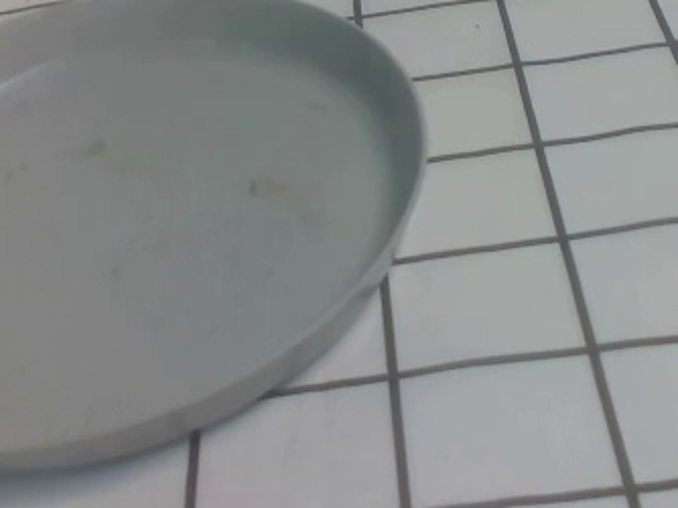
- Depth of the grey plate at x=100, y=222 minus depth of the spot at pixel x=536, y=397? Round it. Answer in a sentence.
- Along the depth axis, the grey plate at x=100, y=222 lies beyond the spot at pixel x=536, y=397 by 7 cm.
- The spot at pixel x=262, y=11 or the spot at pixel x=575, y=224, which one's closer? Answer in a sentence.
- Depth-wise, of the spot at pixel x=575, y=224 and the spot at pixel x=262, y=11, the nearer is the spot at pixel x=575, y=224.
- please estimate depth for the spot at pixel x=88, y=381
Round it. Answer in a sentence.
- The distance between the lens and the spot at pixel x=88, y=381 is 32 cm.
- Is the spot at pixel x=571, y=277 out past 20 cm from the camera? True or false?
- True
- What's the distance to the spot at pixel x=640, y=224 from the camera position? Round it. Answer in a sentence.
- Relative to the camera, the spot at pixel x=640, y=224 sits at a depth of 33 cm.
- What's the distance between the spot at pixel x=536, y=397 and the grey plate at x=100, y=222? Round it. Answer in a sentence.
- The distance separating the spot at pixel x=536, y=397 and the grey plate at x=100, y=222 is roughly 14 cm.
